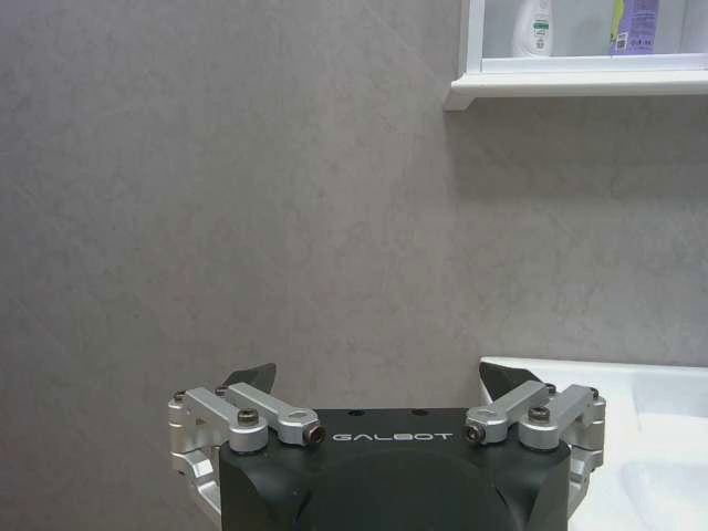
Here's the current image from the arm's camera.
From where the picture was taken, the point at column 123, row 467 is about 0.787 metres away.
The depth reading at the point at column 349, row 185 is 0.650 metres.
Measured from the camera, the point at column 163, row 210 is 0.684 metres away.
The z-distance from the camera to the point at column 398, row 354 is 0.691 metres.
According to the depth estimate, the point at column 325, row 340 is 0.701 metres from the camera.
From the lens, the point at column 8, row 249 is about 0.722 metres away.
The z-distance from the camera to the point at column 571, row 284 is 0.637 metres.
